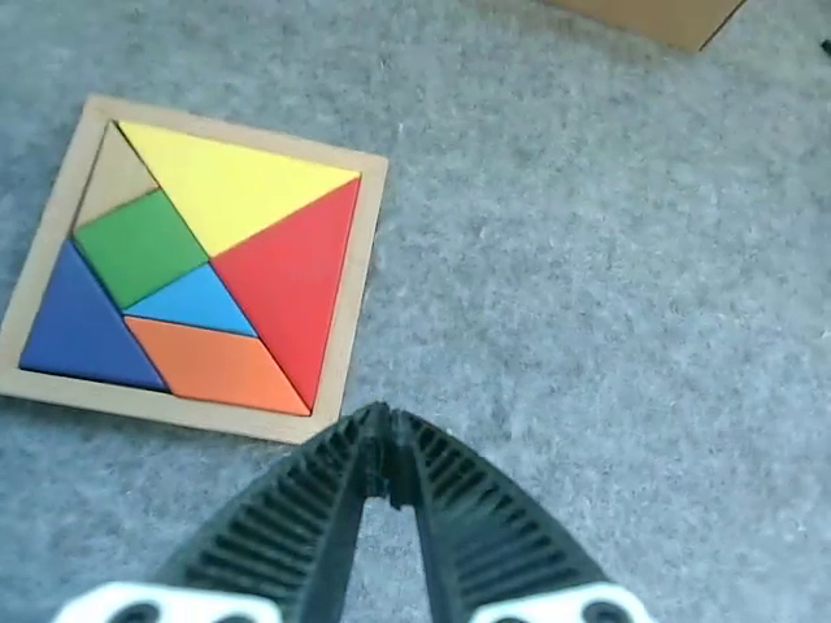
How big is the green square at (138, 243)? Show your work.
Physical size: about 3.5 cm
Edges: (118, 208), (163, 286)
Size in pixels = sqrt((163 - 118)^2 + (286 - 208)^2) = 90 px
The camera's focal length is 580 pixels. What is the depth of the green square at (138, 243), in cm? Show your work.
Depth = focal length * physical size / size in pixels = 580 * 3.5 / 90 = 22.6 cm
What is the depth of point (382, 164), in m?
0.24
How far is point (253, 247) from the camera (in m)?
0.22
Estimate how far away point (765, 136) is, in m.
0.30
